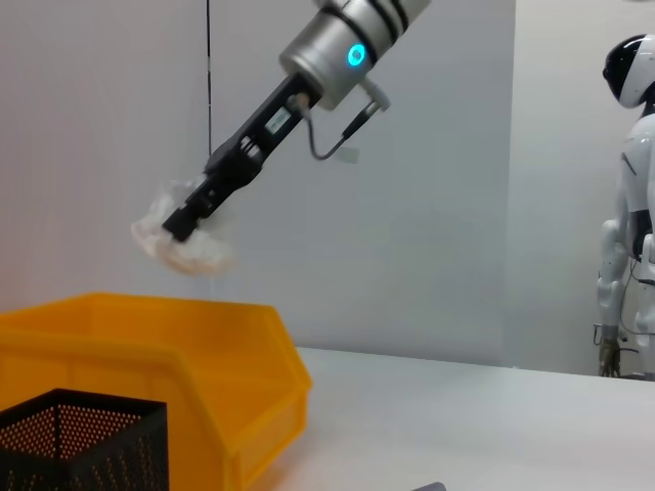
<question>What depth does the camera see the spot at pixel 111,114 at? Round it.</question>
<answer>0.66 m.</answer>
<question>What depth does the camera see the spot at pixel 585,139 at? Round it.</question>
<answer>2.26 m.</answer>
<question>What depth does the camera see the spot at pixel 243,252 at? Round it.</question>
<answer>0.85 m.</answer>
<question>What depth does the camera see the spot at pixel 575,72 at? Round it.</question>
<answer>2.25 m.</answer>
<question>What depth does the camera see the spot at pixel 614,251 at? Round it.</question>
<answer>2.09 m.</answer>
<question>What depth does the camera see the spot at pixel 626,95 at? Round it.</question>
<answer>1.88 m.</answer>
